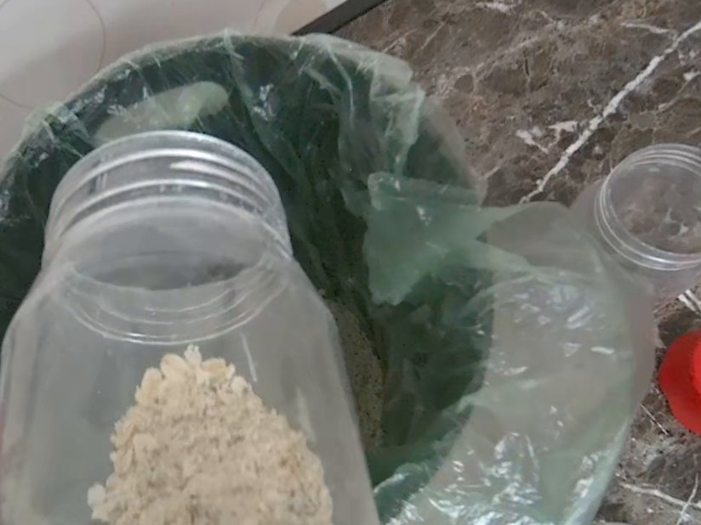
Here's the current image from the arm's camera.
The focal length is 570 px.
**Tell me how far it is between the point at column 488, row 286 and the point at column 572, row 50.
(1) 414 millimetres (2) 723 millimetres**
(1) 414 millimetres

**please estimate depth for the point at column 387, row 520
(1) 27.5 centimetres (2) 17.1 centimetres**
(2) 17.1 centimetres

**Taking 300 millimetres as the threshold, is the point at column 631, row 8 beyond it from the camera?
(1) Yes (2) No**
(1) Yes

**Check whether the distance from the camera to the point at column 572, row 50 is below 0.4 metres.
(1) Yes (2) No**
(2) No

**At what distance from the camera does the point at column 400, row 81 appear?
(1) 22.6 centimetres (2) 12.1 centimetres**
(1) 22.6 centimetres

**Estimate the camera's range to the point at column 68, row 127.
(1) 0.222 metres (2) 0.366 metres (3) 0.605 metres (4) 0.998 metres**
(1) 0.222 metres

